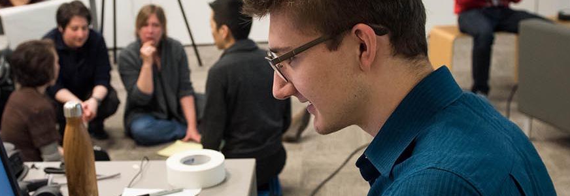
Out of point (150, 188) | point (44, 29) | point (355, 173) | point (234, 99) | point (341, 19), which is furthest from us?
point (44, 29)

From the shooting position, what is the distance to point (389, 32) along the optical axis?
105 cm

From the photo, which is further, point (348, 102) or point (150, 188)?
point (150, 188)

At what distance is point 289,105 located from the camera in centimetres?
335

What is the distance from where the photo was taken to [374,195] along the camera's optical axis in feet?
3.51

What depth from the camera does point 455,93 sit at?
42.3 inches

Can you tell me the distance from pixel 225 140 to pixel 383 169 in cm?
212

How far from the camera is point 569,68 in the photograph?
3.60 meters

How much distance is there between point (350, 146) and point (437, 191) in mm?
3092

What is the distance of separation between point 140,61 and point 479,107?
9.83ft

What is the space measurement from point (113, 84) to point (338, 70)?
462 cm

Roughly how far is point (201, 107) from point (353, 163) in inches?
35.5

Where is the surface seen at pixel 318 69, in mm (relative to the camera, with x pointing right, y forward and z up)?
(47, 1075, 40)

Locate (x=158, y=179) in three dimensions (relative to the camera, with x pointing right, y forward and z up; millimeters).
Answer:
(-320, 1901, -206)

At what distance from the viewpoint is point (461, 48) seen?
21.1 ft

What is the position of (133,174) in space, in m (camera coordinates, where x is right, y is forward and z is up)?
(-0.39, 1.95, -0.20)

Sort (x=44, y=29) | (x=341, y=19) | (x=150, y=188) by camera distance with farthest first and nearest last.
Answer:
(x=44, y=29), (x=150, y=188), (x=341, y=19)

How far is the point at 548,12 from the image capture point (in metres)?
6.69

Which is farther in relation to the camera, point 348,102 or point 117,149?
point 117,149

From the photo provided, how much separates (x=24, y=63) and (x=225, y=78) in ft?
2.72

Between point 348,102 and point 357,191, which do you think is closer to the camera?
point 348,102

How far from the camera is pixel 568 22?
5000 mm

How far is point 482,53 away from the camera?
186 inches
